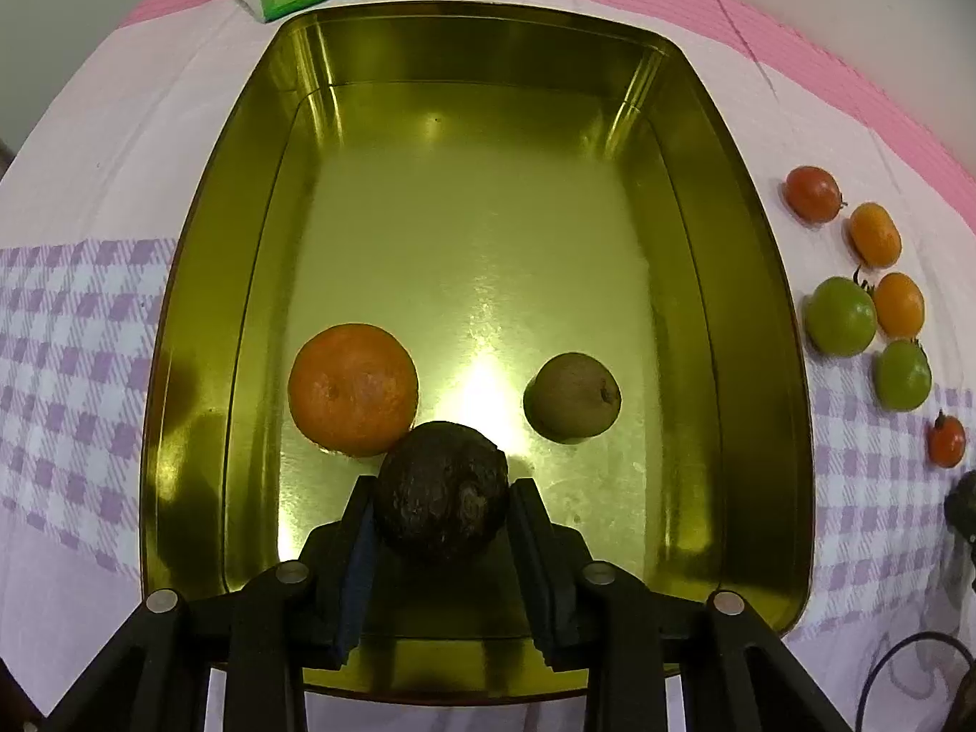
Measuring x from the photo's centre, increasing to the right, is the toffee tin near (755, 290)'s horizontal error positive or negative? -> Positive
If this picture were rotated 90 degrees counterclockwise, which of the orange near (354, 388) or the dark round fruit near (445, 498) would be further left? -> The orange
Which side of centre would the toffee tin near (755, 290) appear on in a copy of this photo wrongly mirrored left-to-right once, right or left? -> Left
